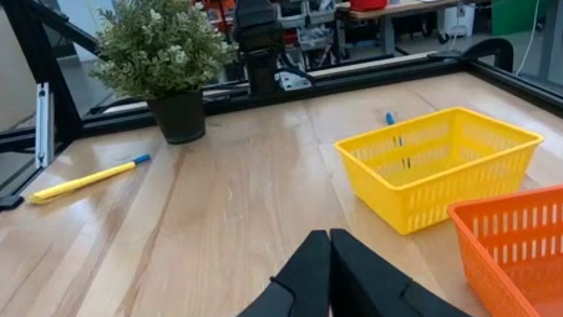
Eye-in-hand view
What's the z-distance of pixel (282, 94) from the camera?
0.73m.

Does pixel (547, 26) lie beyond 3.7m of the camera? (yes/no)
No.

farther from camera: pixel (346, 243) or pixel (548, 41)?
Pixel (548, 41).

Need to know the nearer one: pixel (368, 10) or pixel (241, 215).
Pixel (241, 215).

